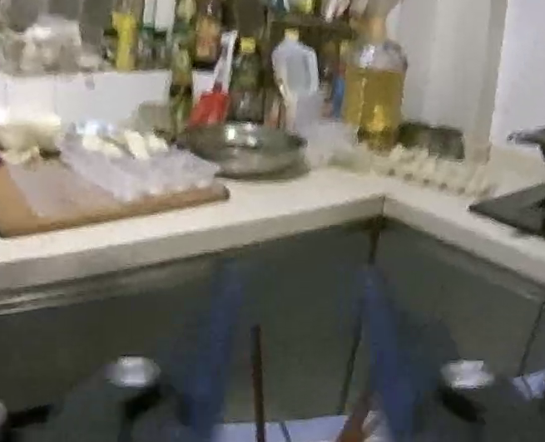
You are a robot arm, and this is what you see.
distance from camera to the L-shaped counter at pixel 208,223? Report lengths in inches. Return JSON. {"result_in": 30.3}
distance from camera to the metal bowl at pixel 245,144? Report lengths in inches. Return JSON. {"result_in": 40.6}
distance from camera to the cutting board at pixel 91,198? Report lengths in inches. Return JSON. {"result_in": 29.8}
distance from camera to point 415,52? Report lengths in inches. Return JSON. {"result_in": 51.1}
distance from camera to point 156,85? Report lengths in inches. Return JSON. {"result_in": 46.9}
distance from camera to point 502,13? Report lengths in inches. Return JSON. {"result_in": 47.6}
